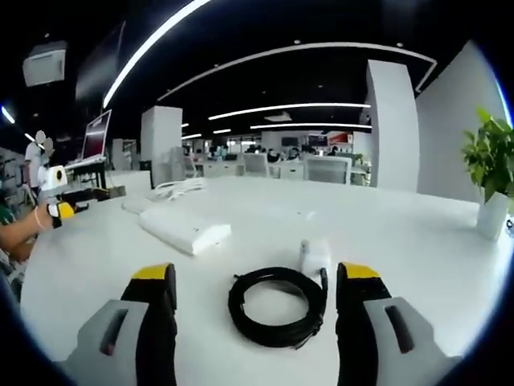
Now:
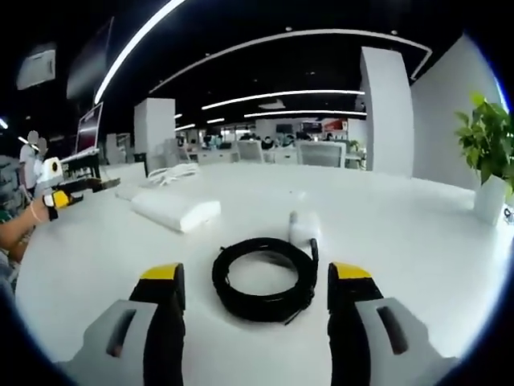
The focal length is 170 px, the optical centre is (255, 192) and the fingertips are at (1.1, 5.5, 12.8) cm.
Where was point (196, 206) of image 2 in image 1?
[208, 228]
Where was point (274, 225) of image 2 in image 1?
[284, 251]
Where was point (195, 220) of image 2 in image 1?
[205, 242]
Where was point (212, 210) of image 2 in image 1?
[223, 232]
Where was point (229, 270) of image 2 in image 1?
[244, 300]
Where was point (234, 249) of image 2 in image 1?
[247, 278]
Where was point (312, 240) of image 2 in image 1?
[322, 269]
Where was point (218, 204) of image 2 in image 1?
[229, 227]
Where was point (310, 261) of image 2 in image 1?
[320, 291]
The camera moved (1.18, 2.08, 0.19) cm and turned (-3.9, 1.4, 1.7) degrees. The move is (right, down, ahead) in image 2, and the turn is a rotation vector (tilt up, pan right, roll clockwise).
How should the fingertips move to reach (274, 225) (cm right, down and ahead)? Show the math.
Same point in image 1: (284, 251)
Lens distortion: too large to triangulate
Depth ≈ 26.3 cm
Right of the camera = (x - centre x) × depth / focal length = (274 - 255) × 26.3 / 170 = 2.9 cm
Down from the camera = (y - centre y) × depth / focal length = (225 - 192) × 26.3 / 170 = 5.1 cm
From the fingertips = (right, down, depth) - fingertips = (2.9, 5.1, 26.3) - (1.1, 5.5, 12.8) = (1.8, -0.4, 13.5) cm
Between the fingers? no
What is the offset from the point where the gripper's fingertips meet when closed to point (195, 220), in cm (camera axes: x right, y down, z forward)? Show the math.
Same point in image 1: (205, 242)
Lens distortion: too large to triangulate
Depth ≈ 24.8 cm
Right of the camera ≈ -9.3 cm
Down from the camera ≈ 4.4 cm
From the fingertips = (right, down, depth) - fingertips = (-9.3, 4.4, 24.8) - (1.1, 5.5, 12.8) = (-10.4, -1.1, 12.0) cm
Between the fingers? no
